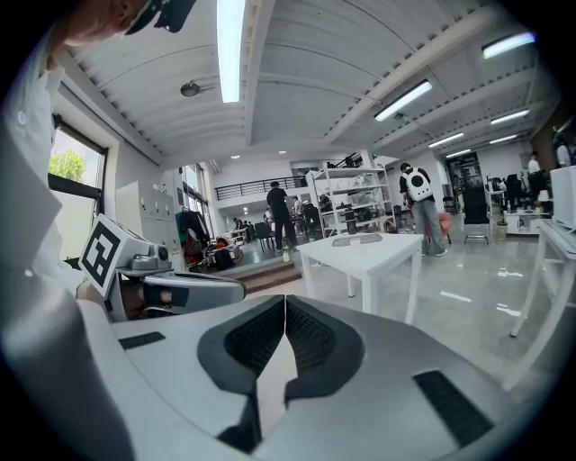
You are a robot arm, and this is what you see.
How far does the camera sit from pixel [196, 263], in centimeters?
about 264.6 centimeters
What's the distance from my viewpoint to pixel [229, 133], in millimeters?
about 2250 millimeters
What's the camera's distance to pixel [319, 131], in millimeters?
about 2763 millimeters
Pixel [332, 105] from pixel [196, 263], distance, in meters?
about 4.208 meters
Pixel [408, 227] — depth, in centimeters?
about 364.4 centimeters
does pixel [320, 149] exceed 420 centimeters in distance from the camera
no
